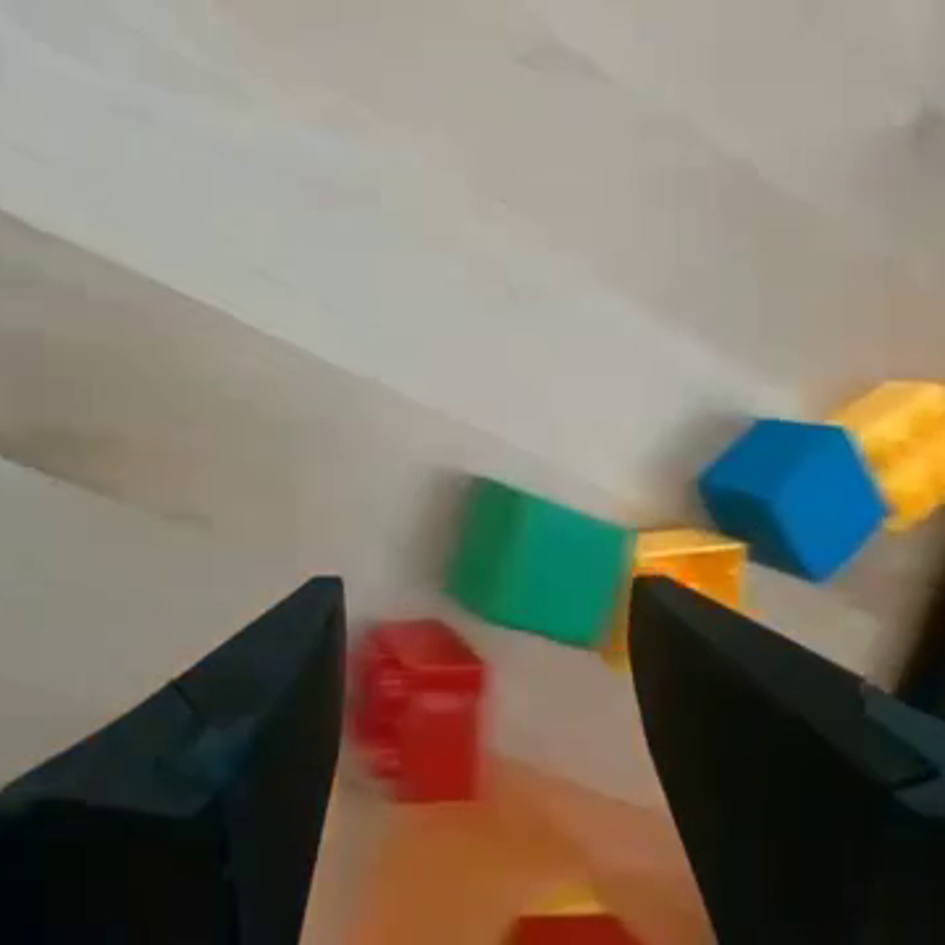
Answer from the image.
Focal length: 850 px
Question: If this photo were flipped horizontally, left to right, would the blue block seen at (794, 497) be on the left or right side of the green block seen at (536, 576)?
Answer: Left

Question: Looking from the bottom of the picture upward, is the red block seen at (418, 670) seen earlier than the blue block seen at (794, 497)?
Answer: Yes

